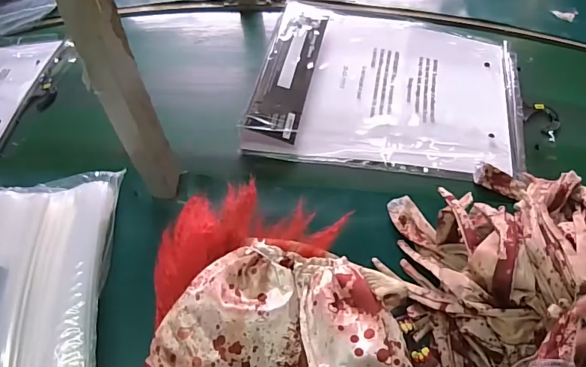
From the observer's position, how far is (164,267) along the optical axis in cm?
47.6

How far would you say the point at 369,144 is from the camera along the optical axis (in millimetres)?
641

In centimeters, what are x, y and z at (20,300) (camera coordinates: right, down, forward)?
(-38.2, 13.6, 53.3)

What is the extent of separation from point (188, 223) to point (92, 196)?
0.177 meters

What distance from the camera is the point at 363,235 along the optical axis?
1.888ft

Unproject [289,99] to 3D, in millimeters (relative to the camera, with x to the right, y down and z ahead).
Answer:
(-8, -122, 668)

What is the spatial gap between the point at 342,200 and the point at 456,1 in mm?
526

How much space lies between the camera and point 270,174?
66.9cm

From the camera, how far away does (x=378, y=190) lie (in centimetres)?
60.9

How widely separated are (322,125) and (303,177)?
3.28 inches

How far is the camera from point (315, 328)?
0.428 metres

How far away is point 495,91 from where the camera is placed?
0.688 metres

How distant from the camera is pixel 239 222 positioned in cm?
51.4

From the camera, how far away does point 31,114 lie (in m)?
0.780

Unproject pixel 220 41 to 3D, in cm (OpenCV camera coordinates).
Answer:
(-16.0, -28.9, 91.6)
